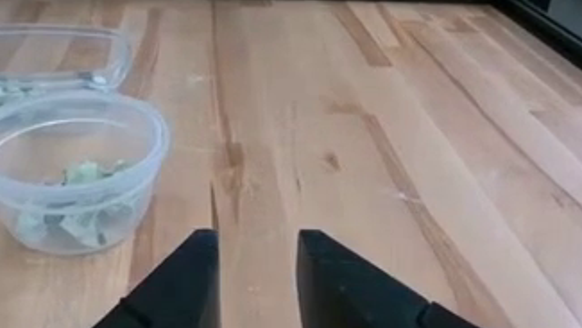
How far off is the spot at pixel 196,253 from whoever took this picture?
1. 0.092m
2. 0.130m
1. 0.092m
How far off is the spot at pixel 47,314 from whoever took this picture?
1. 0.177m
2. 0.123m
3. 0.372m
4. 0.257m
4. 0.257m
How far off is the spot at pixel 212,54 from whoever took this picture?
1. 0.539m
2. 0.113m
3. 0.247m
1. 0.539m
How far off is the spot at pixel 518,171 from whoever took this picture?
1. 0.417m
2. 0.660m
1. 0.417m
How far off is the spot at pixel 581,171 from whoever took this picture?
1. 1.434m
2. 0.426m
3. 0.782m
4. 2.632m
2. 0.426m
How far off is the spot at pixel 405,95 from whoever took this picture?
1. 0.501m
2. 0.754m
1. 0.501m
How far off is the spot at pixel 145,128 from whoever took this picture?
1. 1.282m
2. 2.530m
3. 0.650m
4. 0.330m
4. 0.330m
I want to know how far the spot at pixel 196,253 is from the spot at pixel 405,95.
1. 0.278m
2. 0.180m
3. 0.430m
3. 0.430m
